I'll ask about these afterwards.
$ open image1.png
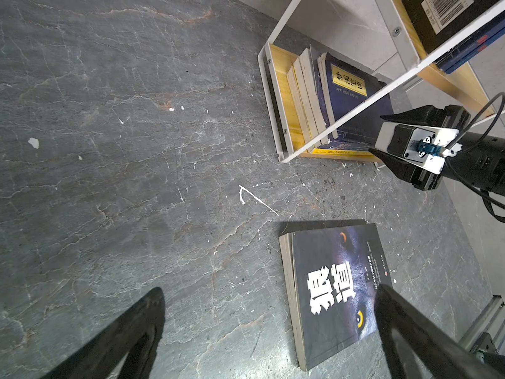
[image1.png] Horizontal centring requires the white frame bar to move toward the left.
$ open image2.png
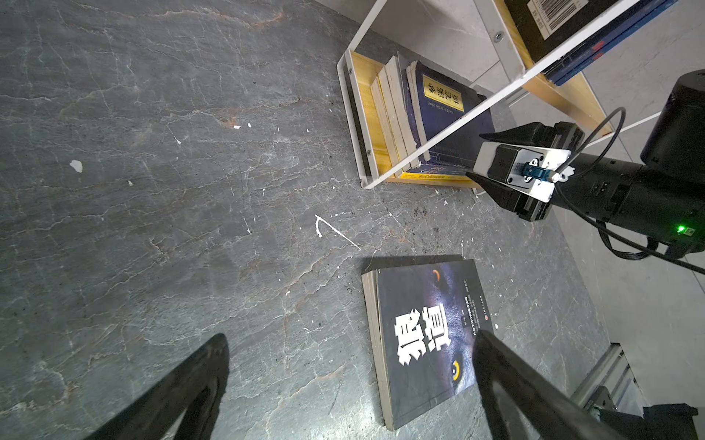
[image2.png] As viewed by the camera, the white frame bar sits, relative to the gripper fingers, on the right.
